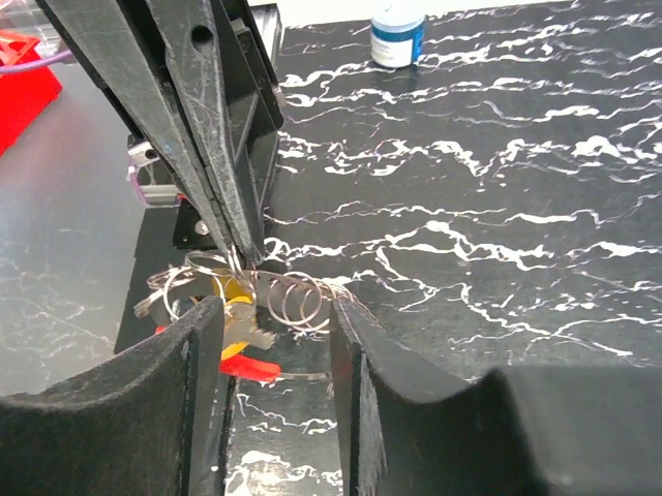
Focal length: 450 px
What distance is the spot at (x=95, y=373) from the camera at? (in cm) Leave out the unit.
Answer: 8.2
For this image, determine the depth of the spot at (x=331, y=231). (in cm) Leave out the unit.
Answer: 46.4
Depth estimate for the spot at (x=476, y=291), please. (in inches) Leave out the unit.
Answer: 16.5
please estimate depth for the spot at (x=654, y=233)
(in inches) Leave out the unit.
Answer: 17.1
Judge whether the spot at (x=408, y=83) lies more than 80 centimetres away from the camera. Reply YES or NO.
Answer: NO.
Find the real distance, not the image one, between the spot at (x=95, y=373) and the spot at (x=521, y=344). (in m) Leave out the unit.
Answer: 0.376
